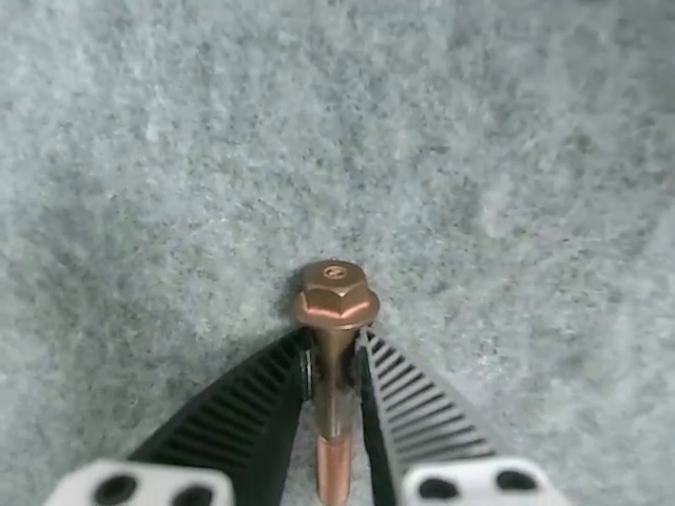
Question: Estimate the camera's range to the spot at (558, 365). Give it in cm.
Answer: 11.8

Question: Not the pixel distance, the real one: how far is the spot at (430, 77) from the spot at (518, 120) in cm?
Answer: 2.0

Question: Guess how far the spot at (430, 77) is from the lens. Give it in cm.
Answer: 9.5

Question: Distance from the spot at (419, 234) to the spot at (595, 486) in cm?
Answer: 8.9

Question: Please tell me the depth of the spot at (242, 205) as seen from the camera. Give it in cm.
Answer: 11.1

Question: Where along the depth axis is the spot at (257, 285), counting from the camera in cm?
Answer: 11.8

